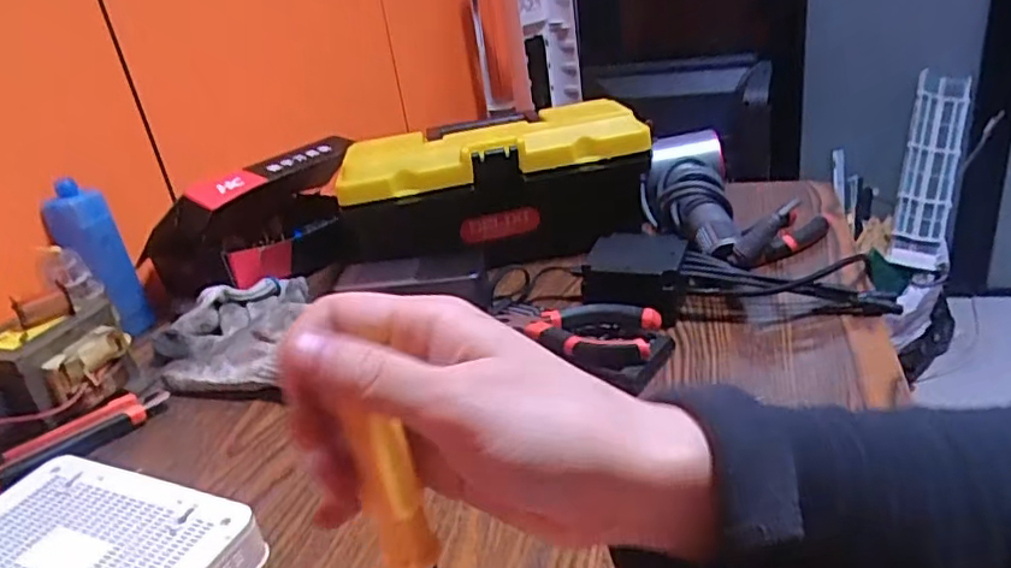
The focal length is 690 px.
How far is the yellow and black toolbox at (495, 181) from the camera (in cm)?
67.6
